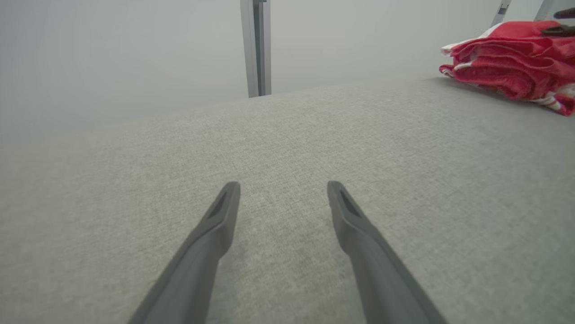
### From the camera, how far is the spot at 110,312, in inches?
3.3 inches

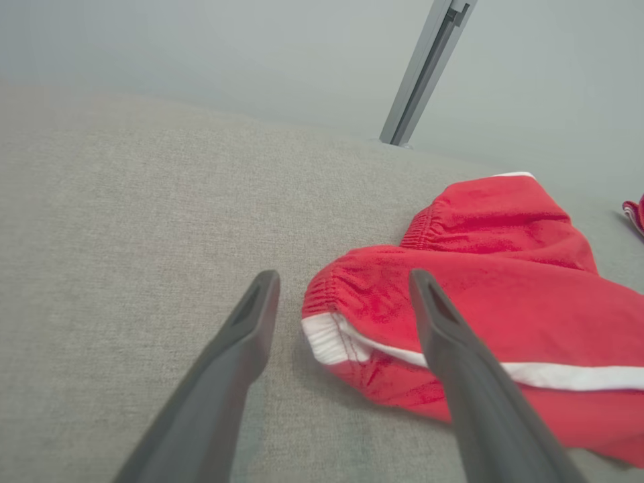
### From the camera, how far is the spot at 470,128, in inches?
26.9 inches

